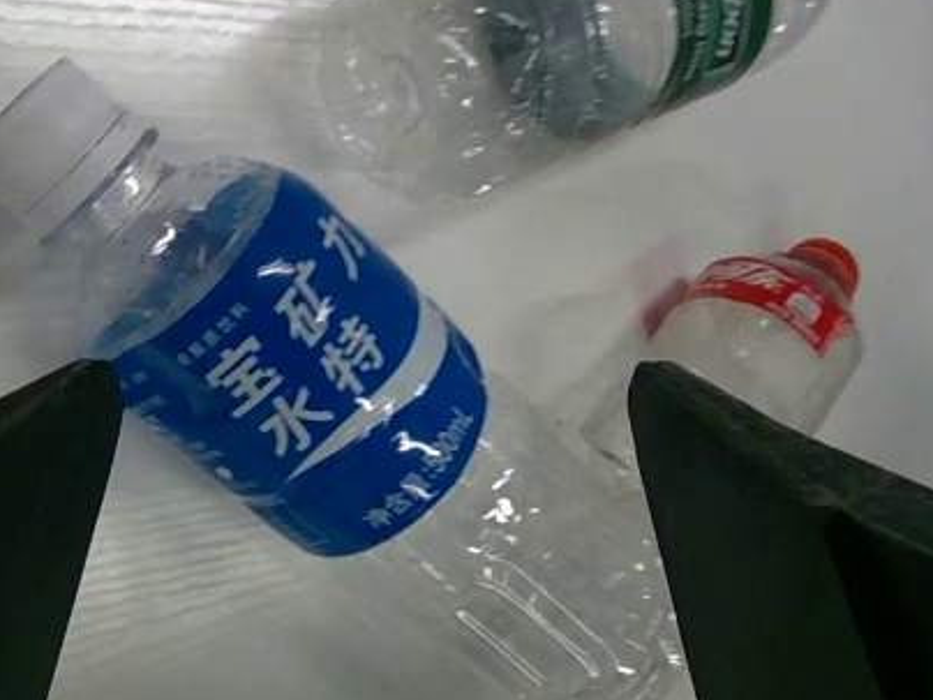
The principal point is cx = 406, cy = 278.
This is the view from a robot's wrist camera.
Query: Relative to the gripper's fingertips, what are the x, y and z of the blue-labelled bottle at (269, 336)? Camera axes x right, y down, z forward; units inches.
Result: (-0.8, -0.2, 0.8)
